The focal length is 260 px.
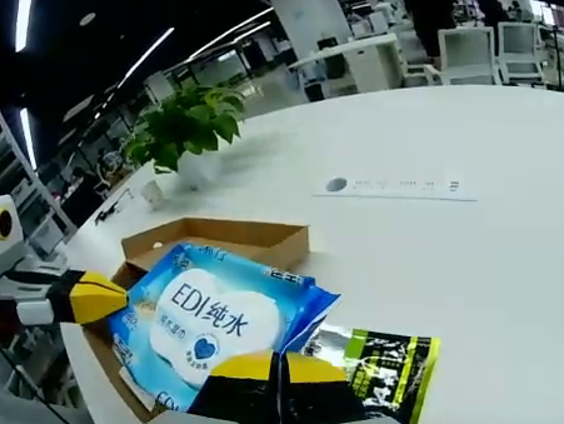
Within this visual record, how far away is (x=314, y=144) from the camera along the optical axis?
682 mm

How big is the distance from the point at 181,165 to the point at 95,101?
6441mm

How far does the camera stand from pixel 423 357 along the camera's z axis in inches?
7.78

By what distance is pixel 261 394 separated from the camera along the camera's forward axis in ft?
0.218

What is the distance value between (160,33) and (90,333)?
5.850 meters

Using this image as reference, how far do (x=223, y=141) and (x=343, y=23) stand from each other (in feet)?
16.477

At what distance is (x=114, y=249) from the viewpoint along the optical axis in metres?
0.744

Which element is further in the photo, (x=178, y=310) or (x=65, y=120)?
(x=65, y=120)

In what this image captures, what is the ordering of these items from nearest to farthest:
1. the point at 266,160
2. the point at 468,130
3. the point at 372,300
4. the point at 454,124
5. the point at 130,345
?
the point at 130,345, the point at 372,300, the point at 468,130, the point at 454,124, the point at 266,160

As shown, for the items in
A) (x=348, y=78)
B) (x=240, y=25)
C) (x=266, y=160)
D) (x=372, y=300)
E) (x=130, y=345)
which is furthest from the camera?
(x=240, y=25)

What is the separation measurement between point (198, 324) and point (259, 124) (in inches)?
41.13

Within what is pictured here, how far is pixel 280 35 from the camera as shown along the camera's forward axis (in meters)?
4.915

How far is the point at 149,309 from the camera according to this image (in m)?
0.175

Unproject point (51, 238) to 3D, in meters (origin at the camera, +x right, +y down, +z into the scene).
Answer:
(-1.926, 0.183, 1.589)

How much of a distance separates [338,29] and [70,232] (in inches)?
216.30

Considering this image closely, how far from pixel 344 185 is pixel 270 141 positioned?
0.433 m

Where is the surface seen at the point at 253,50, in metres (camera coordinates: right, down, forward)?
(-0.632, -3.693, 5.210)

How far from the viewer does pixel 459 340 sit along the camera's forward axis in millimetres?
194

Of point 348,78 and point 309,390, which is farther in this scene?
point 348,78

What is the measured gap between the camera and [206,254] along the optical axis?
20.2 cm

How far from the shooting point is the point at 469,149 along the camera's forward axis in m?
0.405

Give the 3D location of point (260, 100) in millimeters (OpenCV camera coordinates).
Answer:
(-408, -2198, 4884)

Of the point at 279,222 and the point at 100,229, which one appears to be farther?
the point at 100,229
